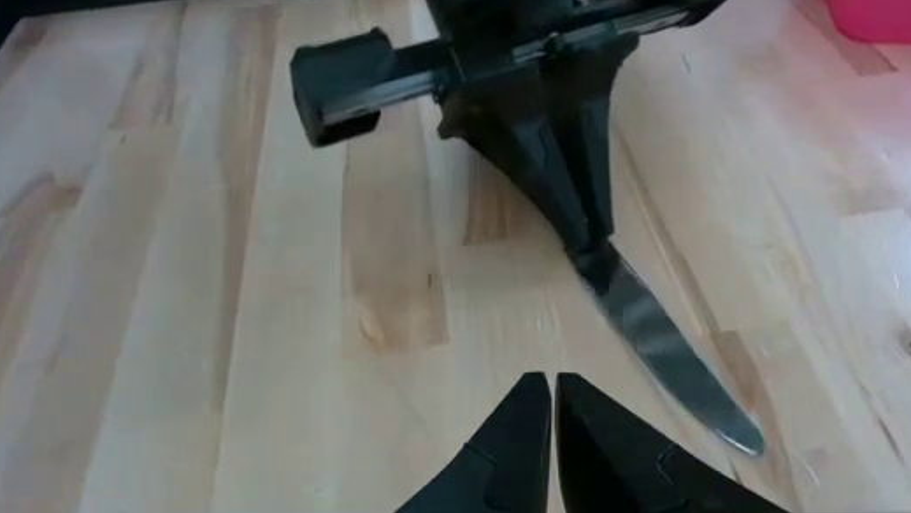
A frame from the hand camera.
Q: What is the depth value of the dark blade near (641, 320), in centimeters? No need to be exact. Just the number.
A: 23
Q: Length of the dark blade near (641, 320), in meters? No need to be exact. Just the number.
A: 0.10
